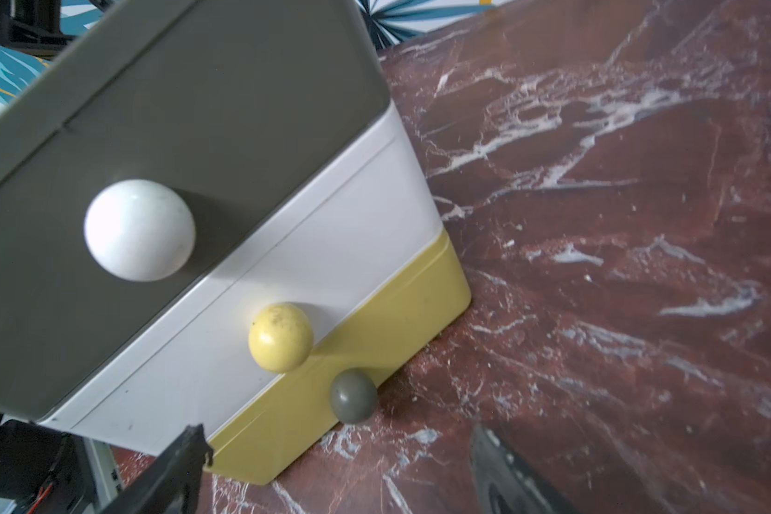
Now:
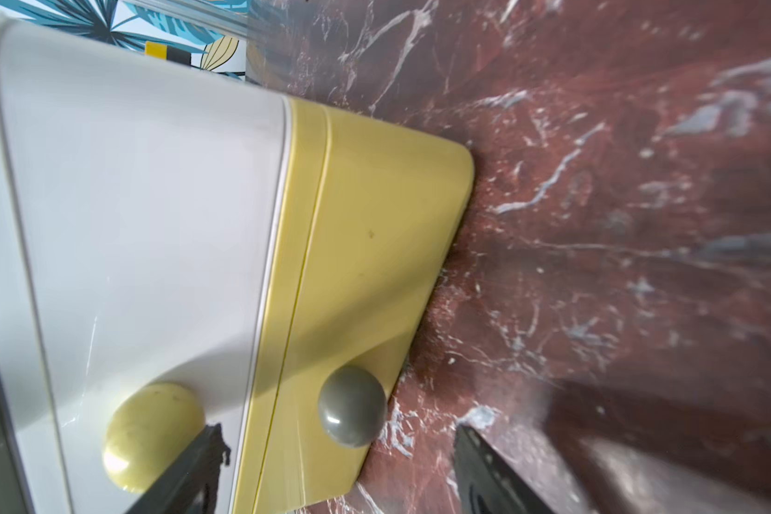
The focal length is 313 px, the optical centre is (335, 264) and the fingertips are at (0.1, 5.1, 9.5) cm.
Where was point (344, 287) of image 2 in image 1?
[395, 319]
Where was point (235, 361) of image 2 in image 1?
[327, 322]
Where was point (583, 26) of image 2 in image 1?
[537, 274]
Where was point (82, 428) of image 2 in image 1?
[231, 303]
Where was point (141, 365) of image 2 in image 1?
[293, 289]
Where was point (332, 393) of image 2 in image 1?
[350, 380]
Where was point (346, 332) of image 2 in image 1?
[375, 347]
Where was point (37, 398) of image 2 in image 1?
[241, 266]
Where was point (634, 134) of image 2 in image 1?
[546, 326]
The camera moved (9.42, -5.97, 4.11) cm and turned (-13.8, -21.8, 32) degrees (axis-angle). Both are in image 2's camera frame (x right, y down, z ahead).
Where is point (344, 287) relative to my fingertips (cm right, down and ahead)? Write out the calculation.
In image 1: (395, 319)
Lens distortion: small
Without the rotation = (395, 319) rotated by (13.8, 21.8, -32) degrees = (532, 165)
Parallax in x = 532 - 344 = 188 px
Pixels from centre = 532 - 335 = 197 px
Depth = (focal length * move right - pixels from centre * move ahead) / parallax = (313 * 9.42 - 197 * 4.11) / 188 = (2948.46 - 809.67) / 188 = 2138.79 / 188 = 11.4 cm
Right of the camera = (x - centre x) * depth / focal length = (344 - 335) * 11.4 / 313 = 0.3 cm
Down from the camera = (y - centre y) * depth / focal length = (287 - 264) * 11.4 / 313 = 0.8 cm
Offset = (right, down, depth) - fingertips = (0.3, 0.8, 11.4) - (0.1, 5.1, 9.5) = (0.2, -4.3, 1.9) cm
If I closed now, would that point be between the fingertips? no
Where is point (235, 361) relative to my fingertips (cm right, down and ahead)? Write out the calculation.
In image 1: (327, 322)
Lens distortion: small
Without the rotation = (327, 322) rotated by (13.8, 21.8, -32) degrees = (458, 211)
Parallax in x = 458 - 235 = 223 px
Pixels from centre = 458 - 335 = 123 px
Depth = (focal length * move right - pixels from centre * move ahead) / parallax = (313 * 9.42 - 123 * 4.11) / 223 = (2948.46 - 505.53) / 223 = 2442.93 / 223 = 11.0 cm
Right of the camera: about -3.5 cm
Down from the camera: about 3.1 cm
Offset = (right, down, depth) - fingertips = (-3.5, 3.1, 11.0) - (0.1, 5.1, 9.5) = (-3.6, -2.0, 1.5) cm
If I closed now, would that point be between the fingertips? no
